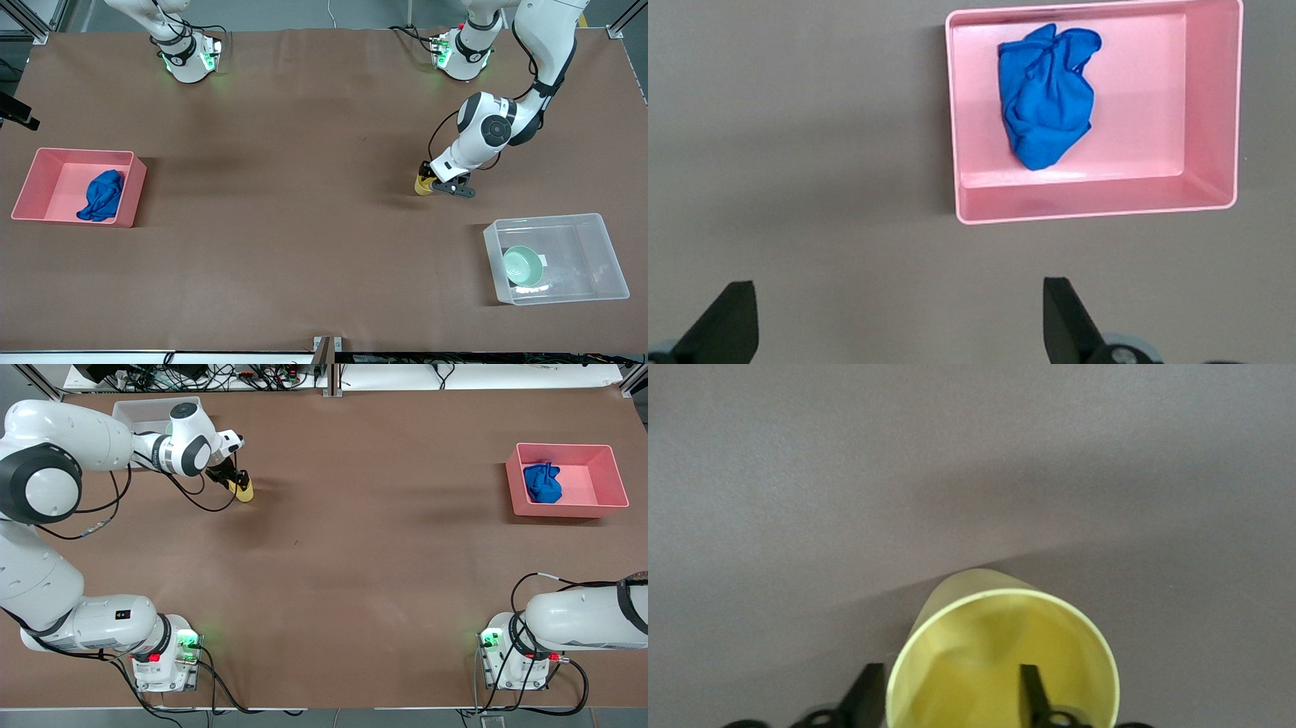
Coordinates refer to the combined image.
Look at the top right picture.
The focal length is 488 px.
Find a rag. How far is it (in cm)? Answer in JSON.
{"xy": [1045, 94], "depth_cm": 60.4}
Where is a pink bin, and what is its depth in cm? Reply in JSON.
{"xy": [1087, 200], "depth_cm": 59.5}
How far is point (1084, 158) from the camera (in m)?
0.647
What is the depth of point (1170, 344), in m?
0.692
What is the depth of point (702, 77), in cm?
63.2
